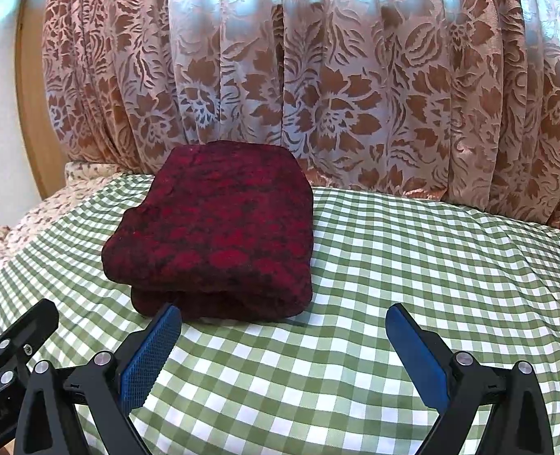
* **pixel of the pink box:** Not in frame.
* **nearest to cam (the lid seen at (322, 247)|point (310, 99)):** Can't see any lid.
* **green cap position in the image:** Not in frame.
